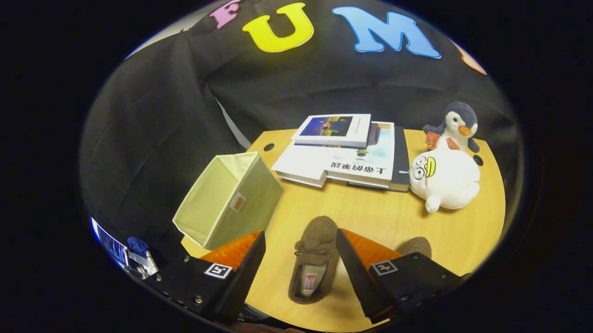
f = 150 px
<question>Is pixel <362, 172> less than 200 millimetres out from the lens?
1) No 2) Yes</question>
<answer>1</answer>
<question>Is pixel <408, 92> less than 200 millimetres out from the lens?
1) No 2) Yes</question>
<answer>1</answer>
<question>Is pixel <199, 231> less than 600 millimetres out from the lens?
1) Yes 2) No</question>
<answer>1</answer>
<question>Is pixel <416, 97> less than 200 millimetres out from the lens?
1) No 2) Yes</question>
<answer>1</answer>
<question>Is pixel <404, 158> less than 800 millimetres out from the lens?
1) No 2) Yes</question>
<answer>2</answer>
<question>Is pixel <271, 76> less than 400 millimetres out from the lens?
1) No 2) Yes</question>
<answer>1</answer>
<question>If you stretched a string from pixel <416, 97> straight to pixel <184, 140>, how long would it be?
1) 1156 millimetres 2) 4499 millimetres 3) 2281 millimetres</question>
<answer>1</answer>
